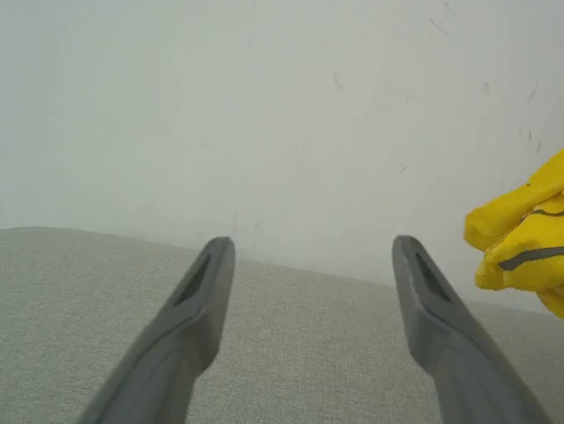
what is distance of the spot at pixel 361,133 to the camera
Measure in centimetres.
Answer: about 57.0 cm
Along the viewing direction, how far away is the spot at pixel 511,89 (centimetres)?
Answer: about 51.1 cm
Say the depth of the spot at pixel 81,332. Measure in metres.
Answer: about 0.348 m
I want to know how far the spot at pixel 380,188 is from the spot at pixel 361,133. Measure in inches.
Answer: about 3.5 in
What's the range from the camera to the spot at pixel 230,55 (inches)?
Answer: about 22.1 in
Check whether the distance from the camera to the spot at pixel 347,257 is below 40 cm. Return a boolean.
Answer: false
